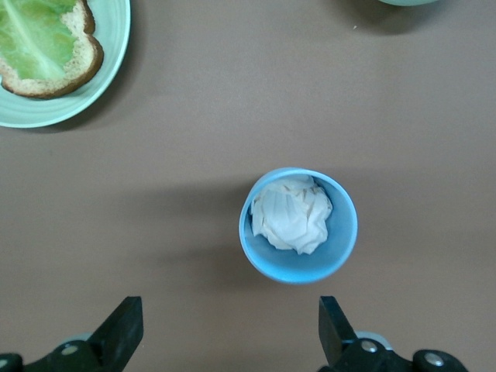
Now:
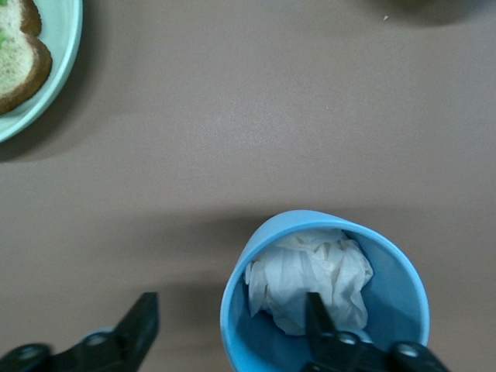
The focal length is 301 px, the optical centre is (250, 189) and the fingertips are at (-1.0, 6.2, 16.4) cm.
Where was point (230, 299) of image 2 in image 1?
[244, 222]
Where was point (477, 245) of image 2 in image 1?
[412, 196]
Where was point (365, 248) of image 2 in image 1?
[328, 192]
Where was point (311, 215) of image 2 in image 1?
[293, 169]
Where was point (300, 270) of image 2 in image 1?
[286, 206]
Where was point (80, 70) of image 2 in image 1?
[124, 60]
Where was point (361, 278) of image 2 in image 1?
[325, 211]
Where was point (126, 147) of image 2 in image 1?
[160, 121]
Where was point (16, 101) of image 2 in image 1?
[78, 85]
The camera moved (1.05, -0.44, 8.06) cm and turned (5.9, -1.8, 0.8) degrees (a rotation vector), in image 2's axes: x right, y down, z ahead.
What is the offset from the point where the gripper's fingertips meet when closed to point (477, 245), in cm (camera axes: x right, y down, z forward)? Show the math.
Match in image 1: (412, 196)
Lens distortion: small
Corrected for the turn = (412, 196) rotated by (-5.9, 1.8, -0.8) degrees = (426, 225)
Shift in x = 426 - 477 = -51 px
Pixels from centre = 426 - 250 = 176 px
Depth = (focal length * move right - pixels from centre * move ahead) / shift = (301 * 1.05 - 176 * 8.06) / (-51) = (316.05 - 1418.56) / (-51) = -1102.51 / (-51) = 21.6 cm
Right of the camera = (x - centre x) * depth / focal length = (477 - 250) * 21.6 / 301 = 16.3 cm
Down from the camera = (y - centre y) * depth / focal length = (245 - 189) * 21.6 / 301 = 4.0 cm
Offset = (right, down, depth) - fingertips = (16.3, 4.0, 21.6) - (-1.0, 6.2, 16.4) = (17.3, -2.2, 5.2) cm
Would closing now pinch that exact spot? no
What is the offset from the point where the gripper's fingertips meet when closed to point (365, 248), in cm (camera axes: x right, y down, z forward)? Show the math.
Match in image 1: (328, 192)
Lens distortion: small
Corrected for the turn = (328, 192) rotated by (-5.9, 1.8, -0.8) degrees = (339, 222)
Shift in x = 339 - 365 = -26 px
Pixels from centre = 339 - 250 = 89 px
Depth = (focal length * move right - pixels from centre * move ahead) / shift = (301 * 1.05 - 89 * 8.06) / (-26) = (316.05 - 717.34) / (-26) = -401.29 / (-26) = 15.4 cm
Right of the camera = (x - centre x) * depth / focal length = (365 - 250) * 15.4 / 301 = 5.9 cm
Down from the camera = (y - centre y) * depth / focal length = (248 - 189) * 15.4 / 301 = 3.0 cm
Offset = (right, down, depth) - fingertips = (5.9, 3.0, 15.4) - (-1.0, 6.2, 16.4) = (6.9, -3.2, -1.0) cm
Would closing now pinch that exact spot? no
